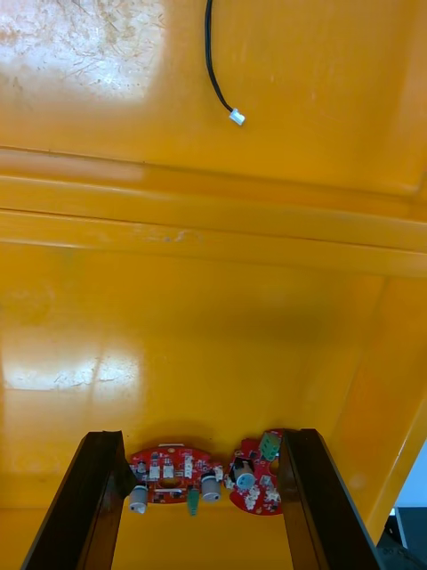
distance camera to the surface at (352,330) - 267 millimetres
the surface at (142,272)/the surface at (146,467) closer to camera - The surface at (142,272)
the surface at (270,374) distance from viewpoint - 275 millimetres
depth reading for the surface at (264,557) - 304 millimetres
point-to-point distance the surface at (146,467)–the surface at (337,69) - 306 millimetres
